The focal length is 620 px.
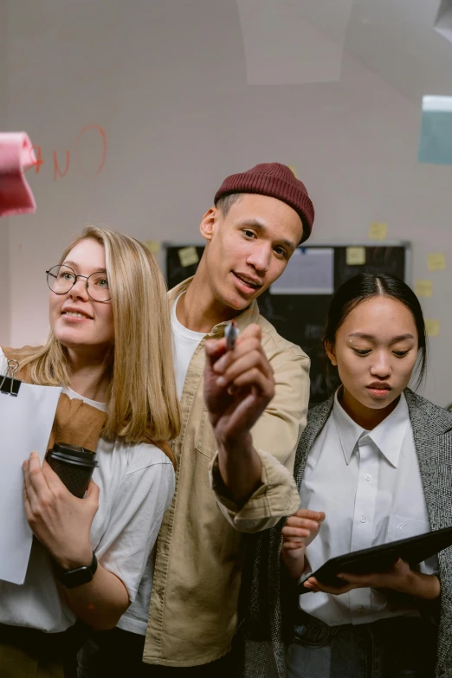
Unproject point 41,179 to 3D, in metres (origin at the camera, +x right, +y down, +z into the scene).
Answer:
(-0.57, -0.49, 1.92)

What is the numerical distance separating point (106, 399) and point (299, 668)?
708 mm

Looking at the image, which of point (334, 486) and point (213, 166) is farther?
point (213, 166)

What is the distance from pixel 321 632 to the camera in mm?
1275

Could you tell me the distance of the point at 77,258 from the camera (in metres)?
1.10

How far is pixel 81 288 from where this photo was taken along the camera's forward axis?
1065 mm

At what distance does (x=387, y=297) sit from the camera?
4.18 feet

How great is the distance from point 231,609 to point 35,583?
0.44 metres

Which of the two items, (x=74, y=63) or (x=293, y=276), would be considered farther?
(x=293, y=276)

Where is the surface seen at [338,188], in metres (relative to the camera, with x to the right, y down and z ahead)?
(0.38, -0.51, 2.10)

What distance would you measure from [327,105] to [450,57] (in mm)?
377

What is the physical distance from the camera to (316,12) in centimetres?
167

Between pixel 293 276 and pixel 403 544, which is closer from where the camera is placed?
pixel 403 544

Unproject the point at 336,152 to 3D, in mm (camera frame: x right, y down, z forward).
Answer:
(364, -614, 2043)

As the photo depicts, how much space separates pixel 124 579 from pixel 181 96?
1.40 metres

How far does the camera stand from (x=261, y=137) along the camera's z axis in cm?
201

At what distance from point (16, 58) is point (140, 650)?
149 cm

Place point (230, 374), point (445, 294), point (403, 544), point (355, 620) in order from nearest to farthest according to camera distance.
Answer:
point (230, 374), point (403, 544), point (355, 620), point (445, 294)

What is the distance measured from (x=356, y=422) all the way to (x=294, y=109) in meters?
1.11

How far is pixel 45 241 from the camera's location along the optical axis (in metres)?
1.79

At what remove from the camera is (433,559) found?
1226mm

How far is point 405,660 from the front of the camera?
4.04 feet

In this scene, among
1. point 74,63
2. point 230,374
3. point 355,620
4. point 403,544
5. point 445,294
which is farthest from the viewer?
point 445,294
